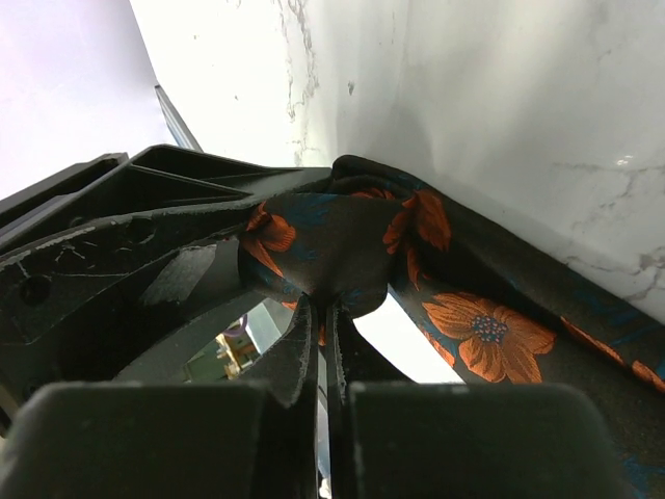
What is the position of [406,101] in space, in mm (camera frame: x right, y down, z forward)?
(24, -46, 125)

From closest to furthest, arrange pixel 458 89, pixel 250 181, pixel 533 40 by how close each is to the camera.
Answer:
pixel 533 40
pixel 458 89
pixel 250 181

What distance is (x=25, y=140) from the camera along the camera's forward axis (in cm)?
65.1

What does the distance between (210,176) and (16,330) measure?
3.74 inches

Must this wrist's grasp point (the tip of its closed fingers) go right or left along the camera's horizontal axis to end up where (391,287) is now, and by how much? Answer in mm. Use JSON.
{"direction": "right", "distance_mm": 25}

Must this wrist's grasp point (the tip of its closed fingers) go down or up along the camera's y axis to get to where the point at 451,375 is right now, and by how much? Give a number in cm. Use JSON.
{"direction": "down", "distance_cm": 3.3}

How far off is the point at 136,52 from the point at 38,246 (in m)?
0.68

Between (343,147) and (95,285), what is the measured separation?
10.8cm

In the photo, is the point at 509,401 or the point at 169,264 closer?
the point at 509,401

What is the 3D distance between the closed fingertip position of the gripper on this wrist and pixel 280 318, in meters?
0.35

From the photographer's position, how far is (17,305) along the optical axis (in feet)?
0.33

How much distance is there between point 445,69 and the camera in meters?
0.11

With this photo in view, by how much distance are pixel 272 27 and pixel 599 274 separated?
17.0 centimetres

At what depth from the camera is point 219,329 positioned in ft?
0.52

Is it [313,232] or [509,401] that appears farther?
[313,232]

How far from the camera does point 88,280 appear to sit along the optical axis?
0.12 metres

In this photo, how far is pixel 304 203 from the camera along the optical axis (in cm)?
13.0

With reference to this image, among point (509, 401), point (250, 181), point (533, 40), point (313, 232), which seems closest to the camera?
point (509, 401)

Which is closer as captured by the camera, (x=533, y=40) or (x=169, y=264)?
(x=533, y=40)

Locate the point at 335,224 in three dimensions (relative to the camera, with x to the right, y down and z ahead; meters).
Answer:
(0.001, -0.008, 0.129)

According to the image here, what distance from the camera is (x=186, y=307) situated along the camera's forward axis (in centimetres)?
15.6

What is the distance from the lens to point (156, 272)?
177 mm

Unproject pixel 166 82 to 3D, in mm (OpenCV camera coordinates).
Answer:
(-222, -227, 546)

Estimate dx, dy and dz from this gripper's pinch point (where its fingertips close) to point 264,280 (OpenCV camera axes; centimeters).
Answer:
(-2.2, -1.0, 0.1)

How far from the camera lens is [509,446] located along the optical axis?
31mm

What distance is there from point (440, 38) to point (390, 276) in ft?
0.27

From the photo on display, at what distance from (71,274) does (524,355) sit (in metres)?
0.12
